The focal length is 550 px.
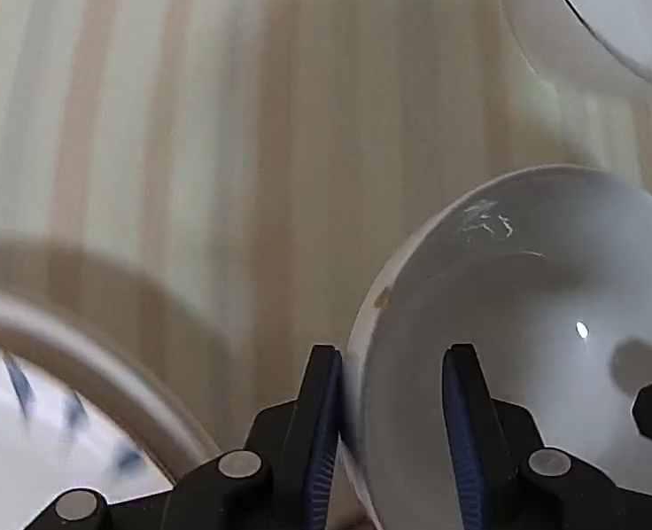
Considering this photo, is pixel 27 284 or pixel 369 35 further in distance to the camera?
pixel 369 35

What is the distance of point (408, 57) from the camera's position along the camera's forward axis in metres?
0.224

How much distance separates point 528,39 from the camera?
0.220 metres

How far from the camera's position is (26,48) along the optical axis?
0.201m

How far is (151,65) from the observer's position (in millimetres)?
209

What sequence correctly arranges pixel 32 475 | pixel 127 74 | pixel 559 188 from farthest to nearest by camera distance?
pixel 127 74 > pixel 32 475 > pixel 559 188

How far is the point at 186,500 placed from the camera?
7.0cm

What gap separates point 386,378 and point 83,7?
202mm

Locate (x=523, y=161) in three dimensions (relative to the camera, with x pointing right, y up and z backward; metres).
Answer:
(0.088, 0.046, -0.227)

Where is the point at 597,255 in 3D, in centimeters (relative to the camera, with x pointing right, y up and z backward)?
(7.9, 0.2, -14.4)

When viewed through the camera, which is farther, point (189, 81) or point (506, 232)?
point (189, 81)

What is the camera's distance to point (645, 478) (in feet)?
0.472

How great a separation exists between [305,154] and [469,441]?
154mm

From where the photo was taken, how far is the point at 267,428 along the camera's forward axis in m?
0.090

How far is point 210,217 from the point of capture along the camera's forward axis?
207mm

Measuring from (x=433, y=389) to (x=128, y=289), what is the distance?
4.77 inches

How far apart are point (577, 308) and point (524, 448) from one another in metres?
0.083

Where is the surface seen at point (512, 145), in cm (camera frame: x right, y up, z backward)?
(8.3, 5.3, -22.7)

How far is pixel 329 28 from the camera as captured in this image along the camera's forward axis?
22.0cm

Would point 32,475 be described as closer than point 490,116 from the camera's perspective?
Yes

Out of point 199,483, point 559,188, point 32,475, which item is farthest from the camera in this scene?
point 32,475

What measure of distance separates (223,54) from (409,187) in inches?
3.81

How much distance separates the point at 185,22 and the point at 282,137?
2.70 inches
